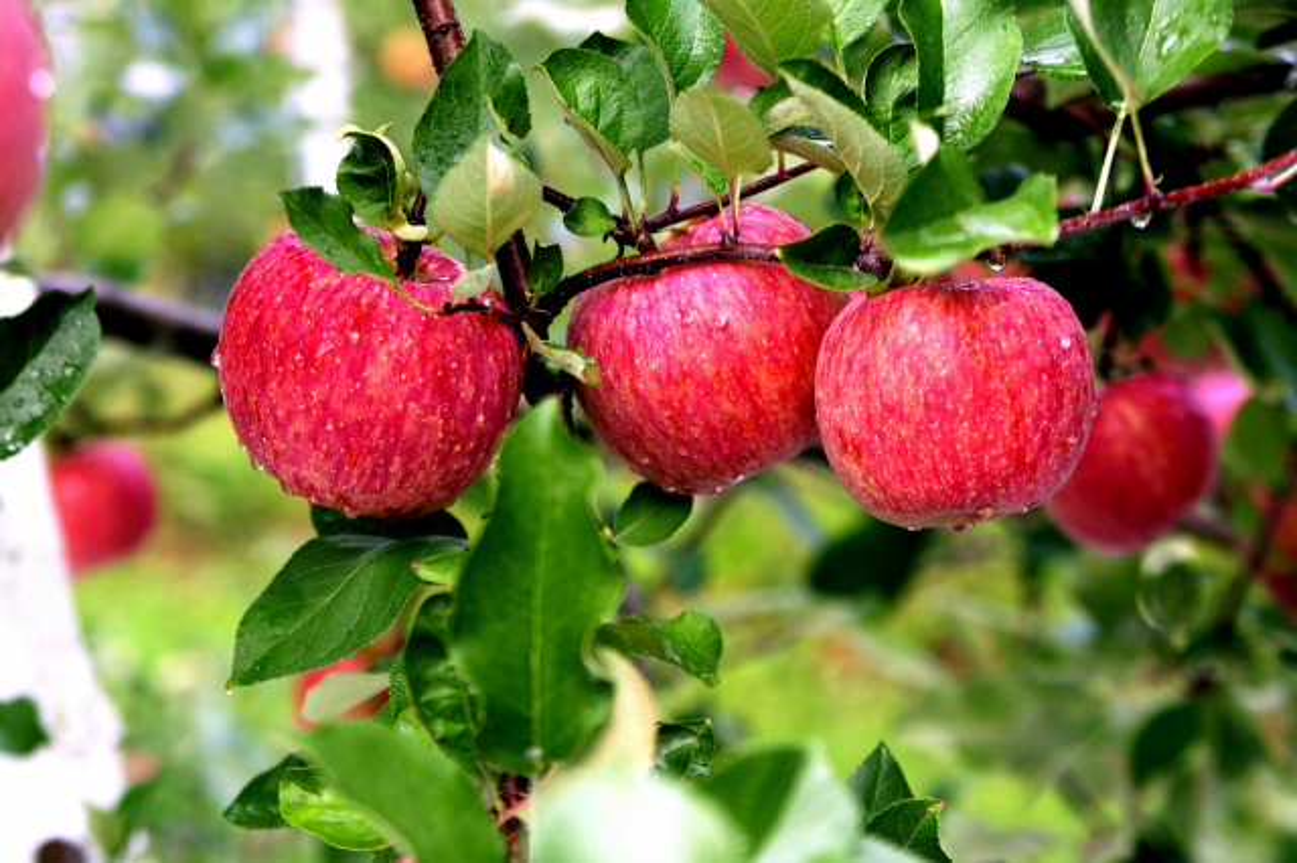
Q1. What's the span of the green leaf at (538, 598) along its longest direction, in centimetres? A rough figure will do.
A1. 10

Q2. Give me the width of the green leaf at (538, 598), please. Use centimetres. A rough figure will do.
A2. 4

